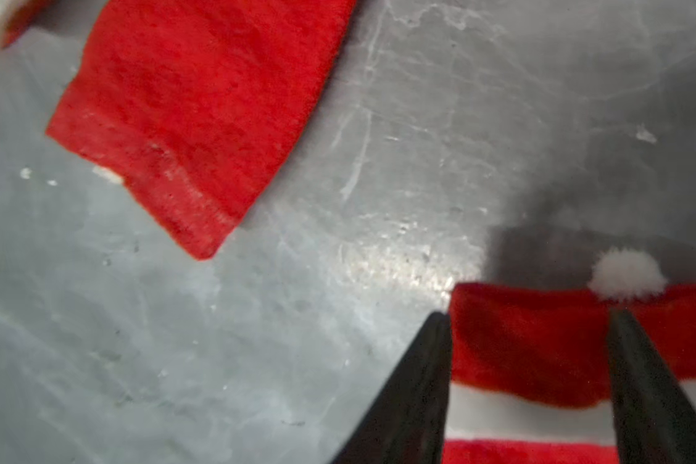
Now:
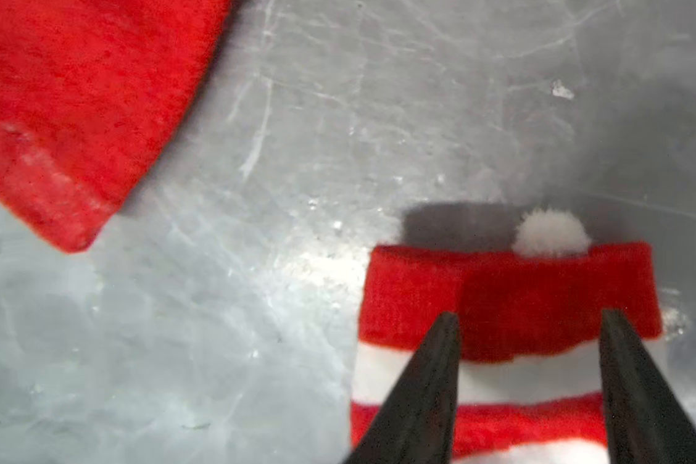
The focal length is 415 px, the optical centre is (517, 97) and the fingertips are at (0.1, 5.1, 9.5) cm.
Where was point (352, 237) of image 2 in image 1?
[438, 262]
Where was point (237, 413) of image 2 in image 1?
[329, 415]
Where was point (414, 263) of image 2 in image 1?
[495, 298]
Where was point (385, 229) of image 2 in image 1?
[469, 257]
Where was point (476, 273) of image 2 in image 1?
[553, 310]
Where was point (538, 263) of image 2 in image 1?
[615, 302]
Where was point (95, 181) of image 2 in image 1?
[222, 197]
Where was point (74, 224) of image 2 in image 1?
[205, 235]
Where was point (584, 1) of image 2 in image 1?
[671, 47]
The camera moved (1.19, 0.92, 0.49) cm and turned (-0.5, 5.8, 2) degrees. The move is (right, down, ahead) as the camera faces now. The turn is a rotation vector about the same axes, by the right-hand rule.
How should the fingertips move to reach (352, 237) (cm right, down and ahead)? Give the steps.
In image 1: (438, 262)
Lens distortion: small
Without the rotation = (438, 262) rotated by (0.5, -5.8, -2) degrees = (400, 265)
Disparity in x = 400 − 352 = 48 px
Pixels from centre = 400 − 517 = -117 px
Depth = (focal length × move right − pixels from centre × move ahead) ÷ disparity = (415 × 1.19 − (-117) × 0.49) ÷ 48 = (493.85 − (-57.33)) ÷ 48 = 551.18 ÷ 48 = 11.5 cm
Right of the camera ≈ -4.6 cm
Down from the camera ≈ 3.6 cm
Offset = (right, down, depth) − fingertips = (-4.6, 3.6, 11.5) − (0.1, 5.1, 9.5) = (-4.7, -1.5, 2.0) cm
Is that point where the fingertips would close? no
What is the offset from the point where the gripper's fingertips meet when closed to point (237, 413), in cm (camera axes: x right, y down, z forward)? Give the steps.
In image 1: (329, 415)
Lens distortion: small
Without the rotation = (329, 415) rotated by (0.5, -5.8, -2) degrees = (289, 433)
Disparity in x = 289 − 237 = 52 px
Pixels from centre = 289 − 517 = -228 px
Depth = (focal length × move right − pixels from centre × move ahead) ÷ disparity = (415 × 1.19 − (-228) × 0.49) ÷ 52 = (493.85 − (-111.72)) ÷ 52 = 605.57 ÷ 52 = 11.6 cm
Right of the camera ≈ -7.9 cm
Down from the camera ≈ 8.2 cm
Offset = (right, down, depth) − fingertips = (-7.9, 8.2, 11.6) − (0.1, 5.1, 9.5) = (-8.0, 3.1, 2.1) cm
Is that point where the fingertips would close? no
